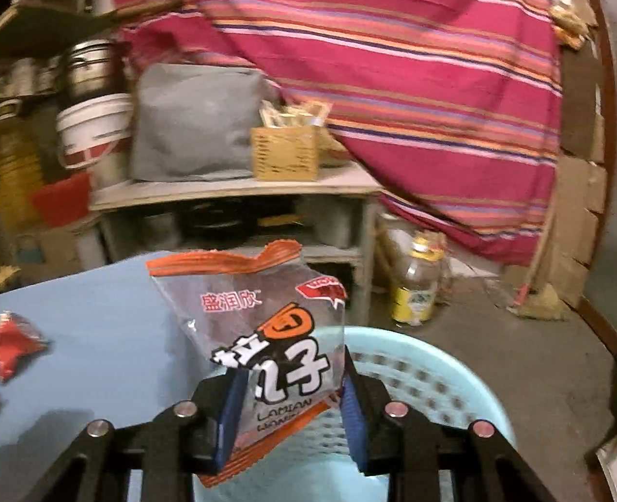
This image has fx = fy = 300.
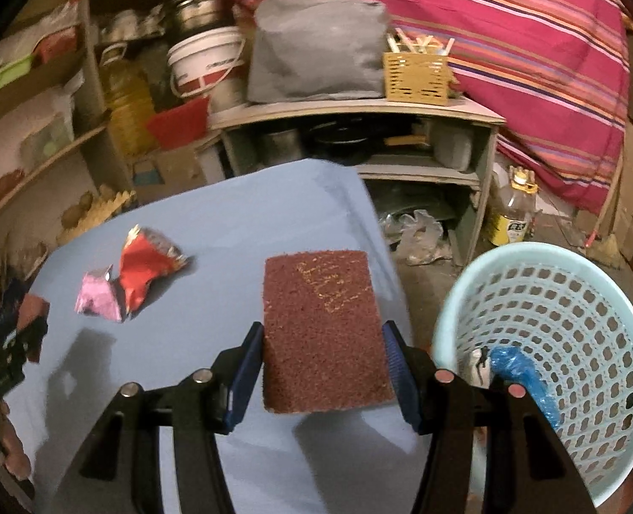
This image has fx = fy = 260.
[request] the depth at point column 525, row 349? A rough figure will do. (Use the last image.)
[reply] 245 millimeters
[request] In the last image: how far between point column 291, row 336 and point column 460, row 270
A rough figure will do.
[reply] 852 millimeters
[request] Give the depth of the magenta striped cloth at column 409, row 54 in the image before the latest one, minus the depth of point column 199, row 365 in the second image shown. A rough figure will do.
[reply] 658 millimeters
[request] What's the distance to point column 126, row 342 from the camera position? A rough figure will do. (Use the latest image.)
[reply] 200 millimeters
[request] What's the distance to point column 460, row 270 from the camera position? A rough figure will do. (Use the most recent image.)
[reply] 799 millimeters
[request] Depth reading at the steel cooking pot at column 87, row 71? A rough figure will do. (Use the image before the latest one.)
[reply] 650 millimeters
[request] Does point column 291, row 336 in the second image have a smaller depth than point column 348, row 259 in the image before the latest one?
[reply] yes
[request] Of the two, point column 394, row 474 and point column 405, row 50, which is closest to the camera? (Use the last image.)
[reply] point column 394, row 474
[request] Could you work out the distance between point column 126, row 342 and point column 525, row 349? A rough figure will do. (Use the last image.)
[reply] 470 millimeters
